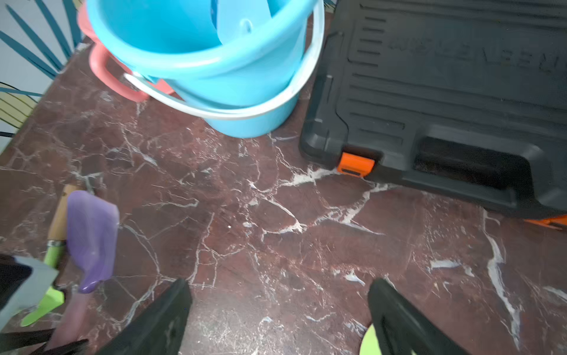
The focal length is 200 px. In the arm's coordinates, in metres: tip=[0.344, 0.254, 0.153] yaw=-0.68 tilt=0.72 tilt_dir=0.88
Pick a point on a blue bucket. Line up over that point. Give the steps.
Blue bucket: pixel (195, 58)
Where the gripper would land: (278, 254)
Error right in the image ≈ -0.054 m
Error up in the image ≈ 0.122 m
Image right, in the arm's axes = (cos(yaw), sin(yaw)) = (cos(-0.68), sin(-0.68)) = (0.778, -0.629)
Image up, in the arm's axes = (-sin(yaw), cos(yaw)) = (0.629, 0.778)
Move = error right * image right + error up * image up = -0.054 * (0.778, -0.629) + 0.122 * (0.629, 0.778) = (0.035, 0.129) m
Target = tip + move = (0.344, 0.254) + (0.035, 0.129) = (0.379, 0.383) m
Distance to move = sqrt(0.035^2 + 0.129^2) = 0.134 m
Lined up to begin with (within 0.02 m)? 0.134 >= 0.02, so no
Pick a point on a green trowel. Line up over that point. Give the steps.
Green trowel: pixel (54, 298)
Where the gripper would land: (278, 254)
Error right in the image ≈ -0.250 m
Error up in the image ≈ -0.045 m
Image right, in the arm's axes = (cos(yaw), sin(yaw)) = (cos(-0.68), sin(-0.68)) = (0.778, -0.629)
Image up, in the arm's axes = (-sin(yaw), cos(yaw)) = (0.629, 0.778)
Move = error right * image right + error up * image up = -0.250 * (0.778, -0.629) + (-0.045) * (0.629, 0.778) = (-0.223, 0.122) m
Target = tip + move = (0.344, 0.254) + (-0.223, 0.122) = (0.121, 0.376) m
Distance to move = sqrt((-0.223)^2 + 0.122^2) = 0.254 m
Lined up to begin with (within 0.02 m)? 0.254 >= 0.02, so no
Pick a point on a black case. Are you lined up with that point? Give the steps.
Black case: pixel (440, 94)
Where the gripper would land: (278, 254)
Error right in the image ≈ 0.154 m
Error up in the image ≈ 0.144 m
Image right, in the arm's axes = (cos(yaw), sin(yaw)) = (cos(-0.68), sin(-0.68)) = (0.778, -0.629)
Image up, in the arm's axes = (-sin(yaw), cos(yaw)) = (0.629, 0.778)
Move = error right * image right + error up * image up = 0.154 * (0.778, -0.629) + 0.144 * (0.629, 0.778) = (0.210, 0.015) m
Target = tip + move = (0.344, 0.254) + (0.210, 0.015) = (0.554, 0.269) m
Distance to move = sqrt(0.210^2 + 0.015^2) = 0.211 m
Lined up (within 0.02 m)? 0.211 >= 0.02, so no
